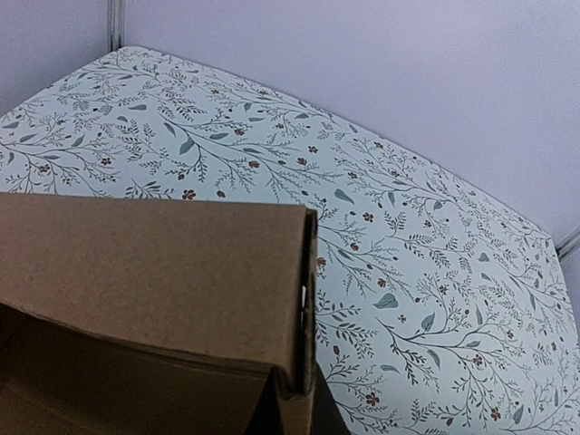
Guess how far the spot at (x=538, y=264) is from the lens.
around 47.4 centimetres
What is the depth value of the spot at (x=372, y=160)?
around 50.3 centimetres
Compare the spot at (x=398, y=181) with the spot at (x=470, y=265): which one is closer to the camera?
the spot at (x=470, y=265)
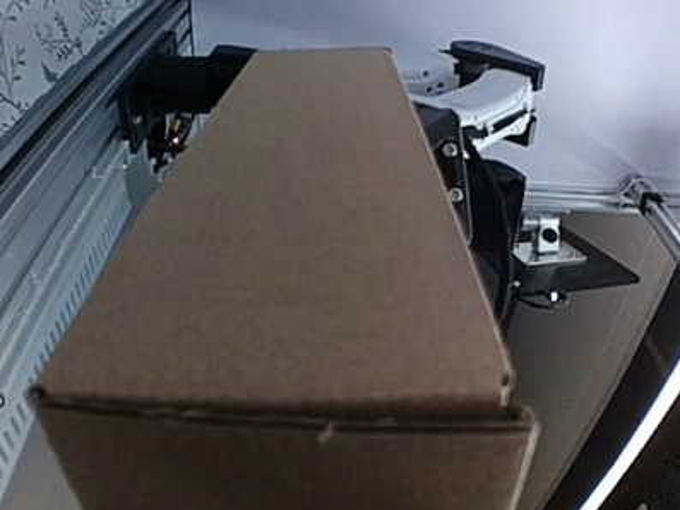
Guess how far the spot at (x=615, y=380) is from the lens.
around 348.2 centimetres
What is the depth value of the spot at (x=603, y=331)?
around 324.1 centimetres
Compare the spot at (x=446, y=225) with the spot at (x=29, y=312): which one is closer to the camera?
the spot at (x=446, y=225)
